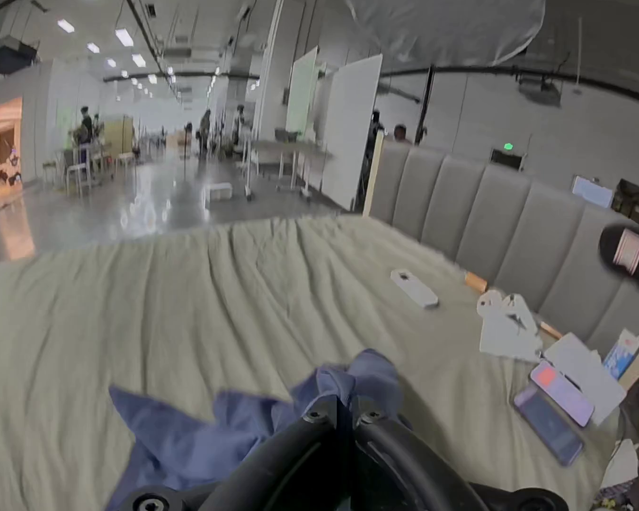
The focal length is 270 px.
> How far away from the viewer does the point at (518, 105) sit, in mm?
About 4886 millimeters from the camera.
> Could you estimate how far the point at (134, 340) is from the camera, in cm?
Roughly 36.8 centimeters.
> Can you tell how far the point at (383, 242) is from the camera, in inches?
I'd estimate 35.1 inches.
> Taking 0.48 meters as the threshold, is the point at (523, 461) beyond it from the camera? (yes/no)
No
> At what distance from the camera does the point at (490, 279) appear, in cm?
Approximately 68.9 centimeters.
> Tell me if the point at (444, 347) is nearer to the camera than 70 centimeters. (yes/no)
Yes
